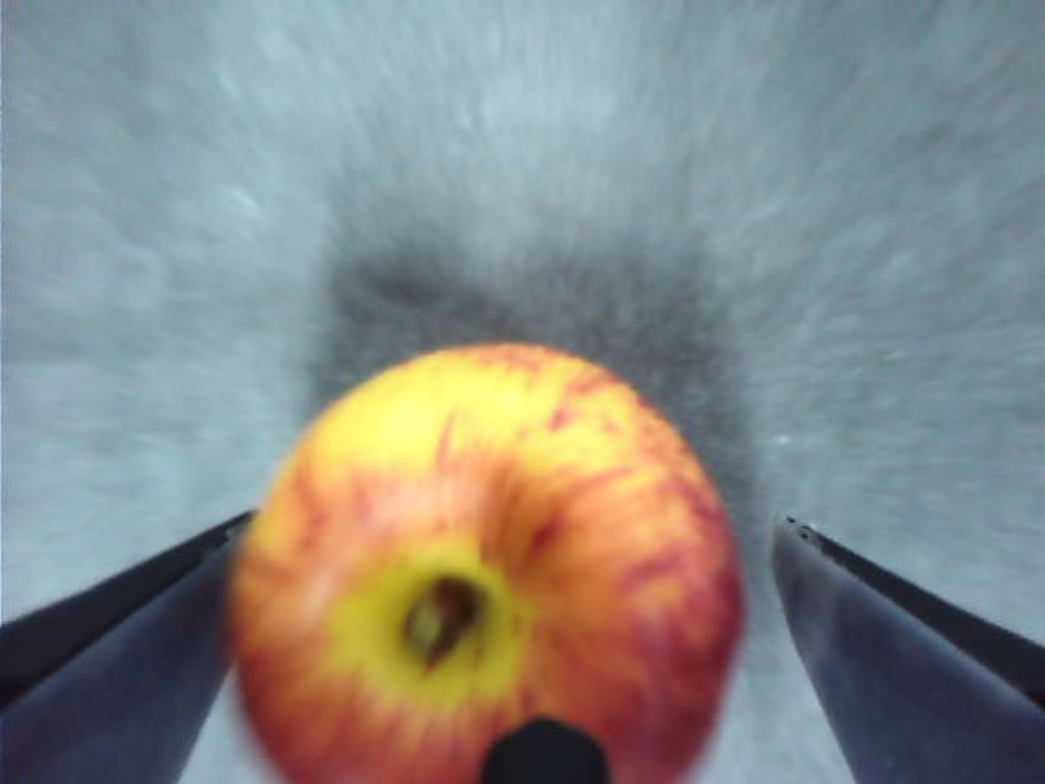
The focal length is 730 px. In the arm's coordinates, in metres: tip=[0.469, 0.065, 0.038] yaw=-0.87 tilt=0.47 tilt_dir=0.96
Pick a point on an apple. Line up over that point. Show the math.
Apple: at (485, 564)
Spot straight below the gripper: (534, 531)
Error right in the image ≈ 0.000 m
Error up in the image ≈ 0.001 m
Image right, in the arm's axes = (cos(yaw), sin(yaw)) = (cos(-0.87), sin(-0.87)) = (0.645, -0.764)
Image up, in the arm's axes = (-sin(yaw), cos(yaw)) = (0.764, 0.645)
Move = error right × image right + error up × image up = 0.000 × (0.645, -0.764) + 0.001 × (0.764, 0.645) = (0.001, 0.001) m
New position = tip + move = (0.469, 0.065) + (0.001, 0.001) = (0.470, 0.066) m
Distance to move = √(0.001² + 0.001²) = 0.001 m
Lined up before the move (within 0.02 m)? 0.001 < 0.02, so yes
